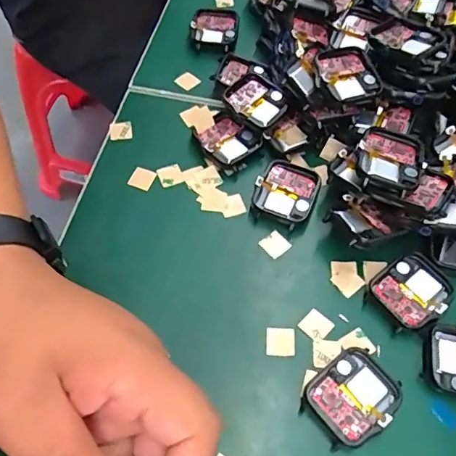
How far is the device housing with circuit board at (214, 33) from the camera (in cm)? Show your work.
Edge pixels: (189, 30), (238, 30)
True size ~ 4.0 cm
Size in the image = 238 - 189 = 49 px
Focal length ~ 490 px
Distance = focal length * true size / size in the image = 490 * 4.0 / 49 = 40.0 cm
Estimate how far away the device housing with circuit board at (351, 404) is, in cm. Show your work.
Edge pixels: (332, 447), (401, 385)
True size ~ 4.7 cm
Size in the image = sqrt((401 - 332)**2 + (447 - 385)**2) = 93 px
Distance = focal length * true size / size in the image = 490 * 4.7 / 93 = 24.8 cm
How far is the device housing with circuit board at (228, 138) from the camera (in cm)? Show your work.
Edge pixels: (214, 116), (253, 153)
True size ~ 3.7 cm
Size in the image = sqrt((253 - 214)**2 + (153 - 116)**2) = 54 px
Distance = focal length * true size / size in the image = 490 * 3.7 / 54 = 33.6 cm
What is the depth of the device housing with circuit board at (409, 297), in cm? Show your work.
Edge pixels: (387, 265), (436, 319)
True size ~ 4.2 cm
Size in the image = sqrt((436 - 387)**2 + (319 - 265)**2) = 73 px
Distance = focal length * true size / size in the image = 490 * 4.2 / 73 = 28.2 cm
